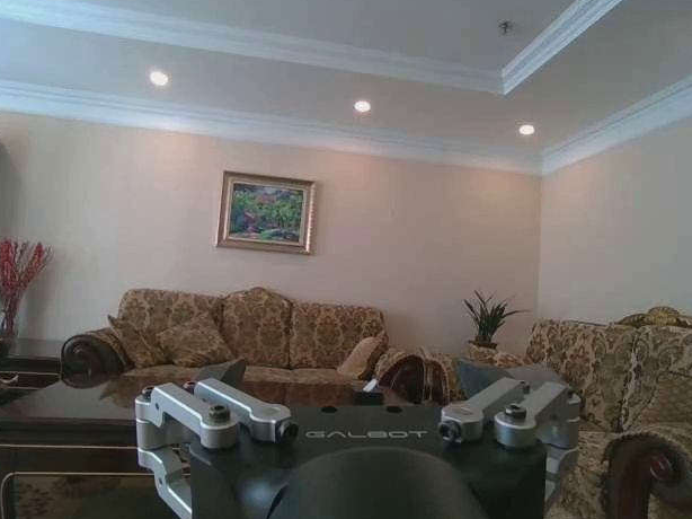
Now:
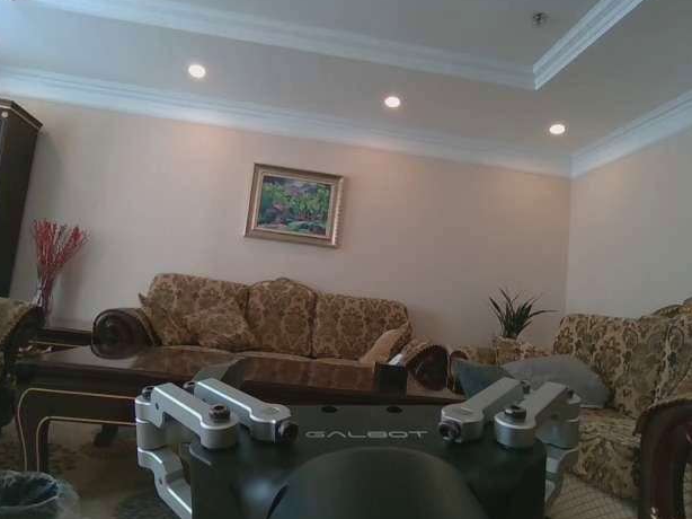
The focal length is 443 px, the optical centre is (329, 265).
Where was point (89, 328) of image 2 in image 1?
[57, 355]
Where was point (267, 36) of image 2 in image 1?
[231, 45]
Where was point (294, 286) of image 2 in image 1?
[269, 295]
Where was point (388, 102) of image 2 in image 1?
[358, 106]
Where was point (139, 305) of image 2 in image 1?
[109, 326]
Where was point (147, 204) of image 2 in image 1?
[113, 217]
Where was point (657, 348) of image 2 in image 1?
[624, 358]
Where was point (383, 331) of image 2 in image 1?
[360, 338]
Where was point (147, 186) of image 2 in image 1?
[112, 198]
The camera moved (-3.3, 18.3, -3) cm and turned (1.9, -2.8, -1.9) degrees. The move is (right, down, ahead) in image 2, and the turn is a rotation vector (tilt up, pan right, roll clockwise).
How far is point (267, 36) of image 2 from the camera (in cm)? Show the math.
Match in image 1: (231, 45)
Lens distortion: small
Corrected for the turn = (231, 45) rotated by (-1.9, 2.8, 1.9) degrees = (262, 62)
Disparity in y = 62 - 36 = 26 px
Pixels from centre = 62 - 265 = -203 px
Depth = (focal length · move down - pixels from centre · move ahead) / disparity = (443 · 18.3 - (-203) · (-3)) / 26 = (8106.9 - 609) / 26 = 7497.9 / 26 = 288.4 cm
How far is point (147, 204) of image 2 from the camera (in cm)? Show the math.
Match in image 1: (113, 217)
Lens distortion: small
Corrected for the turn = (113, 217) rotated by (-1.9, 2.8, 1.9) degrees = (141, 226)
Disparity in y = 226 - 204 = 22 px
Pixels from centre = 226 - 265 = -39 px
Depth = (focal length · move down - pixels from centre · move ahead) / disparity = (443 · 18.3 - (-39) · (-3)) / 22 = (8106.9 - 117) / 22 = 7989.9 / 22 = 363.2 cm
